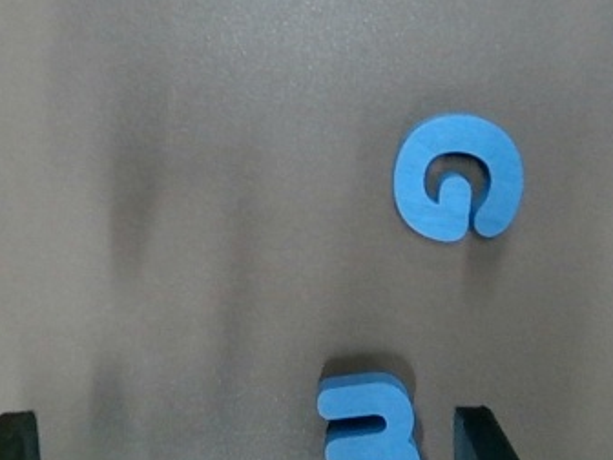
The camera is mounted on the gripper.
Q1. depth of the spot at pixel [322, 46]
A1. It's 0.174 m away.

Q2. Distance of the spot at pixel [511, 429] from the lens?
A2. The spot at pixel [511, 429] sits about 0.190 m away.

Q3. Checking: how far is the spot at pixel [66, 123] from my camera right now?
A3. I'd estimate 0.181 m.

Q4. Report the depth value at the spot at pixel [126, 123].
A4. It's roughly 0.180 m from the lens.

